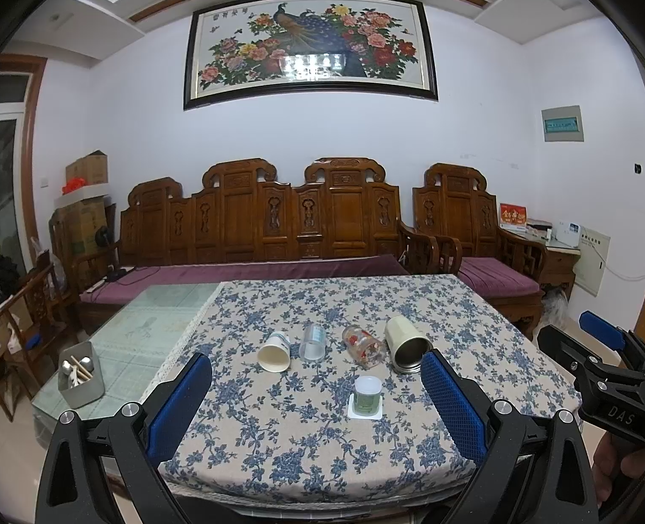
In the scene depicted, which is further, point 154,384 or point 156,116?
point 156,116

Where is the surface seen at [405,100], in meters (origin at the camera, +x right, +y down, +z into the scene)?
(0.579, -1.139, 1.507)

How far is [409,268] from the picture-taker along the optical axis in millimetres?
1401

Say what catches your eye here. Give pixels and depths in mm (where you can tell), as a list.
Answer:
- white coaster (351, 414): 408 mm
- peacock painting (311, 51)
- flowery cloth (318, 437): 361 mm
- carved wooden bench (275, 229): 1671 mm
- small green cup (367, 396): 386 mm

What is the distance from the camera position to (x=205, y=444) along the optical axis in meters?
0.327

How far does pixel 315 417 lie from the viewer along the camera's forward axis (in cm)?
40.4

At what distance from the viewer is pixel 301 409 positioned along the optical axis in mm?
423

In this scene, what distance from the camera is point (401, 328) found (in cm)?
54.5

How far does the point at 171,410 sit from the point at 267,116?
6.017ft

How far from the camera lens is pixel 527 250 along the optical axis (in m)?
1.294

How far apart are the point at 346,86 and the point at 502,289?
1570 millimetres

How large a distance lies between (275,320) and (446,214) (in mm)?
1453

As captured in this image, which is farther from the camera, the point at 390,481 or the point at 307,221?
the point at 307,221

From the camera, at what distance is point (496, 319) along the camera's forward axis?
67.8 centimetres

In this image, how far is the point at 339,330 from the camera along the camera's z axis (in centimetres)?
67.9

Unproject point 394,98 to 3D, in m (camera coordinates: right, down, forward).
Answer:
(0.496, -1.139, 1.506)

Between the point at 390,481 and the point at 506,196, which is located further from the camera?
the point at 506,196

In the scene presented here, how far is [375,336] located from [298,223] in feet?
3.770
